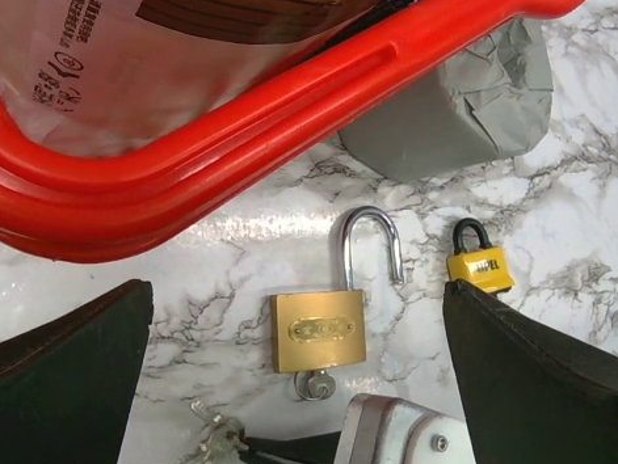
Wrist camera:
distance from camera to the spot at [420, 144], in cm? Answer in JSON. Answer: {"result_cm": 32.9}
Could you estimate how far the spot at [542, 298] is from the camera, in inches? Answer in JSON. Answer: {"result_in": 18.6}
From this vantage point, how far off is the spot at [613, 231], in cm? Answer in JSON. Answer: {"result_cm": 53.7}
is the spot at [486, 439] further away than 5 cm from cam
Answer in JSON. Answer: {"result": true}
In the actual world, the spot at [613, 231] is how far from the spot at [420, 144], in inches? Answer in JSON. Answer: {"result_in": 13.0}
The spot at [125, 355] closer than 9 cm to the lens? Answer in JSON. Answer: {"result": false}
